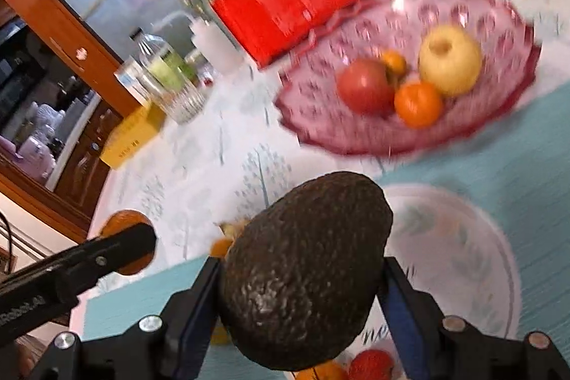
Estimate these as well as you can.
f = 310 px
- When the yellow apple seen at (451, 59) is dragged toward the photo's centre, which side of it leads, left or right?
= left
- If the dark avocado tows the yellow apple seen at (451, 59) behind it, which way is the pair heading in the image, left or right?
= left
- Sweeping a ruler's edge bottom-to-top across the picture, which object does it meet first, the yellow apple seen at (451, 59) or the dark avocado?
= the dark avocado
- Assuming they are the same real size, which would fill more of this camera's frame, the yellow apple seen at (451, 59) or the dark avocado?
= the dark avocado
